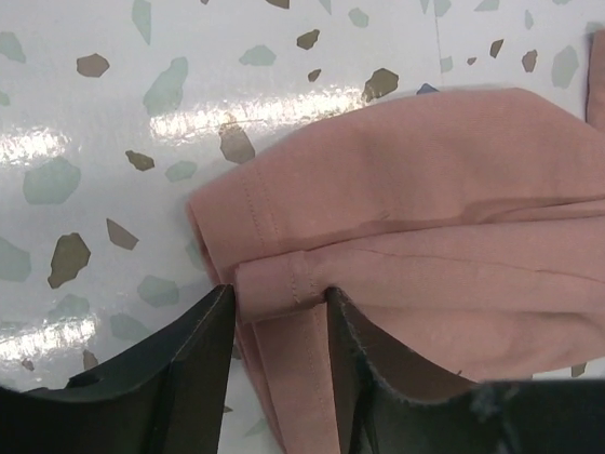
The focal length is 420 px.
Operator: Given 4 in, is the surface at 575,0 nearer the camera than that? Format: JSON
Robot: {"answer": false}
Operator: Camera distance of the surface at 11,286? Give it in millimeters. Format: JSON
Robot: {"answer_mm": 144}
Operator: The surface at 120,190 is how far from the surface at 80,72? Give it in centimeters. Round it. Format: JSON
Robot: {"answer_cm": 4}
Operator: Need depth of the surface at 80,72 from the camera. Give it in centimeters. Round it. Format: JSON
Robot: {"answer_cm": 14}
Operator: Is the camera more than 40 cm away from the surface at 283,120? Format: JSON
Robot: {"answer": false}
